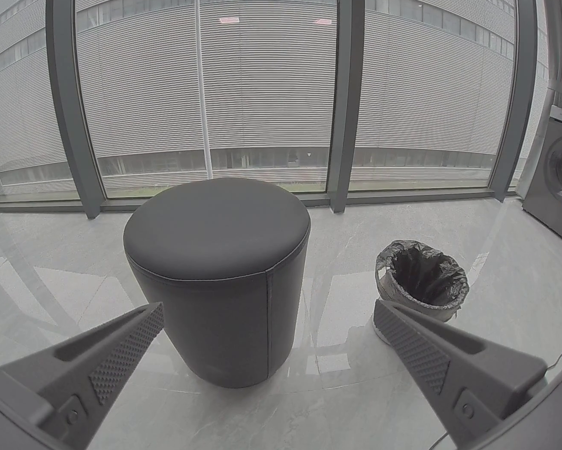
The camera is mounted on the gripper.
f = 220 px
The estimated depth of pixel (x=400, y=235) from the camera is 107 centimetres.
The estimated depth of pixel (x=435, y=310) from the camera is 45 centimetres.
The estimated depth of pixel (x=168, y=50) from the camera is 77 centimetres.
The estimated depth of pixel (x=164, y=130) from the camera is 101 centimetres.
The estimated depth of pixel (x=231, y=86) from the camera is 93 centimetres.
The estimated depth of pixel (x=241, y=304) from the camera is 30 centimetres.
